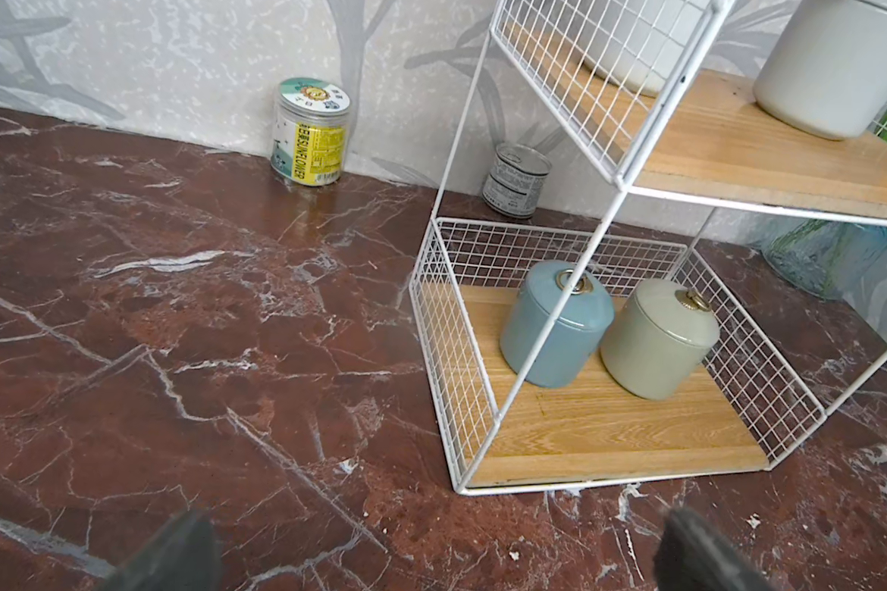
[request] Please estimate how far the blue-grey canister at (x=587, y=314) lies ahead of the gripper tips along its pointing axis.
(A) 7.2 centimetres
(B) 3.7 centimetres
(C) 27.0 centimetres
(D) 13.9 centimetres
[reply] (C)
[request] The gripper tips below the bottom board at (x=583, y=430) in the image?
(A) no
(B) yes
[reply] (B)
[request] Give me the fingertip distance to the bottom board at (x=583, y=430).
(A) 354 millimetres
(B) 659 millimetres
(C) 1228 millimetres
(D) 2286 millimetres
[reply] (A)
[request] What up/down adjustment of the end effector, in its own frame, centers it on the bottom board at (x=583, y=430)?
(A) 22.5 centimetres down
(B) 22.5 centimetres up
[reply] (A)
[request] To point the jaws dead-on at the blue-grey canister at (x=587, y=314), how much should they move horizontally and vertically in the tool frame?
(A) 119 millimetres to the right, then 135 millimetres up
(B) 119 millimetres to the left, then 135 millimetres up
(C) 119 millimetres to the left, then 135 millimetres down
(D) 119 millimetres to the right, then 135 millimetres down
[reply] (D)
